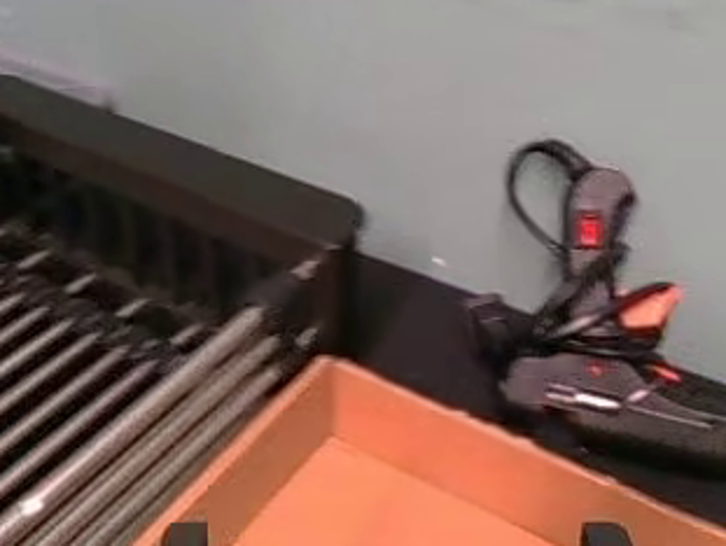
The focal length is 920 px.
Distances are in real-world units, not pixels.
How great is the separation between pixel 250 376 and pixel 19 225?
7.47 inches

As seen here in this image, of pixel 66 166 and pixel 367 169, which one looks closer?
pixel 66 166

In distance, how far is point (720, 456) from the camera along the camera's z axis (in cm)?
35.1

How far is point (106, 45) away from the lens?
19.81 inches

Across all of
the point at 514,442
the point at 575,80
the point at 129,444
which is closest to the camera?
the point at 129,444

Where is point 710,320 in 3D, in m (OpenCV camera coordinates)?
(0.148, 0.020, 0.391)

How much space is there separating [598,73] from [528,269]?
10.3 cm

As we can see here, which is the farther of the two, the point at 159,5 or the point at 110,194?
the point at 159,5

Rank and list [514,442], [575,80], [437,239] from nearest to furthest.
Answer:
1. [514,442]
2. [575,80]
3. [437,239]

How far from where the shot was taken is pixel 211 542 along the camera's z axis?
31.3 cm

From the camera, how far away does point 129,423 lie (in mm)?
270

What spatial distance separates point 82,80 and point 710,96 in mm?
346

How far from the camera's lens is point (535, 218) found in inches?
16.08

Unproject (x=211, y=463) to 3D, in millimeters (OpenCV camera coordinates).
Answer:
(-51, 64, 308)

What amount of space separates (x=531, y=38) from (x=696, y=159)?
81 mm

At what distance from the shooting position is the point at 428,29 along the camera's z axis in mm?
389

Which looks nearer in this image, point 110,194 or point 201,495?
point 201,495

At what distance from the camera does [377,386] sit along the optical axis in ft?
1.137

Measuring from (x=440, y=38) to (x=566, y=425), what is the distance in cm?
16.9

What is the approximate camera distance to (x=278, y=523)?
33.7 centimetres

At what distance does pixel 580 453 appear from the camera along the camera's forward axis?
0.368 metres

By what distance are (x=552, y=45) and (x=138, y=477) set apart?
0.738 feet

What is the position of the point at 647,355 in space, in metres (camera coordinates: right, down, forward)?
(0.112, 0.033, 0.362)
